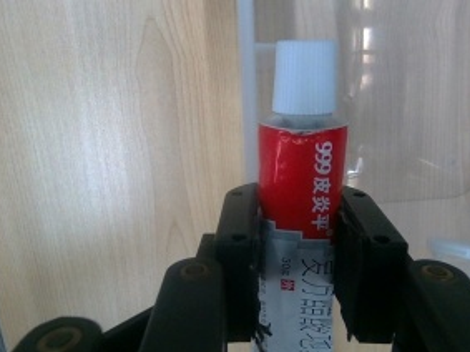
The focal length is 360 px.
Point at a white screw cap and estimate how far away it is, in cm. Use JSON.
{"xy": [304, 77], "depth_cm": 8.3}
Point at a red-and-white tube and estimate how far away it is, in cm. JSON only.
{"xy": [298, 191], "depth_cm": 8.5}
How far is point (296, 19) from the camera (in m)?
0.220
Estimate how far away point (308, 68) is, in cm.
8.2
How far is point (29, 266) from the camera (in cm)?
24.1
